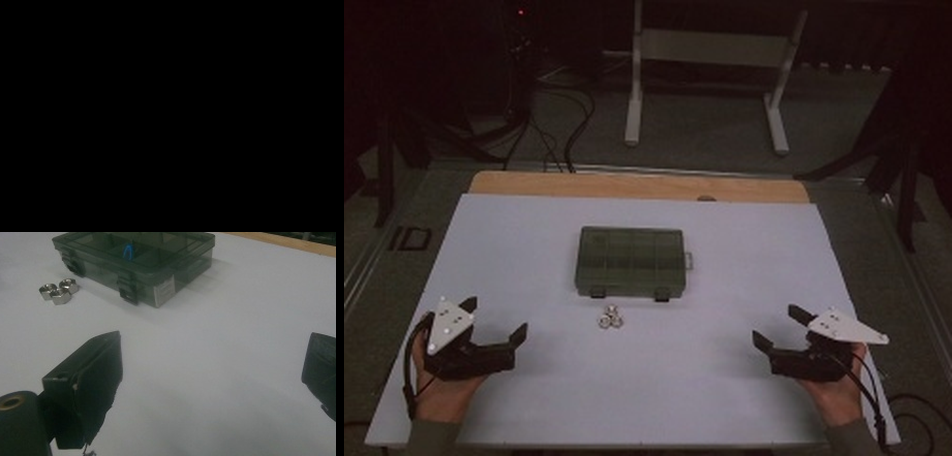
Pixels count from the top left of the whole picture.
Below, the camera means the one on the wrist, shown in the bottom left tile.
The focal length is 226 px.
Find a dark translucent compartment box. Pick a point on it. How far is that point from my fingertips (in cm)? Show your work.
Where the fingertips would meet: at (207, 344), depth ≈ 11.2 cm
Dark translucent compartment box: at (135, 247), depth ≈ 31.9 cm
Forward = object depth − fingertip depth = 31.9 − 11.2 = 20.7 cm
Right of the fingertips ≈ -8.5 cm
Down from the fingertips ≈ -12.6 cm
Total distance = √(forward² + right² + down²) = √(20.7² + (-8.5)² + (-12.6)²) = 25.7 cm
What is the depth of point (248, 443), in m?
0.15
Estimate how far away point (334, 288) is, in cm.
28.4
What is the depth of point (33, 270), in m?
0.35
